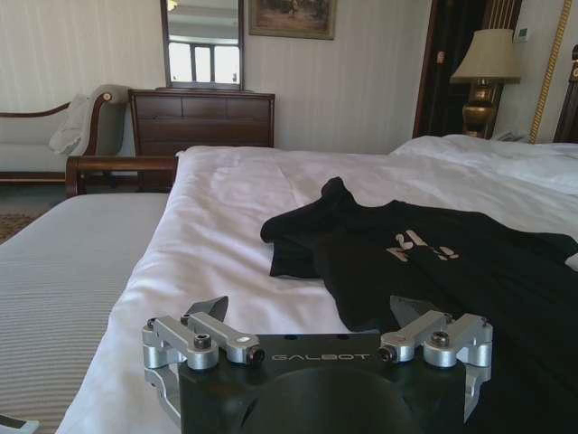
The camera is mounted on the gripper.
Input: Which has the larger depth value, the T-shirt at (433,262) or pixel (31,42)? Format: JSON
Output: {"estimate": "pixel (31,42)"}
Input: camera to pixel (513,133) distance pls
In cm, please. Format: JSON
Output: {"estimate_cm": 224.4}
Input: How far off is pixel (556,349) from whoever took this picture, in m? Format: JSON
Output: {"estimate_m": 0.356}
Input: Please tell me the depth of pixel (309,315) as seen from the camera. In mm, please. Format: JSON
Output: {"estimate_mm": 399}
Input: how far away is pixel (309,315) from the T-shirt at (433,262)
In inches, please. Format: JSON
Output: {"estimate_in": 8.9}
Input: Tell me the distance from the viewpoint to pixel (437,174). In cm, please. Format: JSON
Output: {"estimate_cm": 117.9}
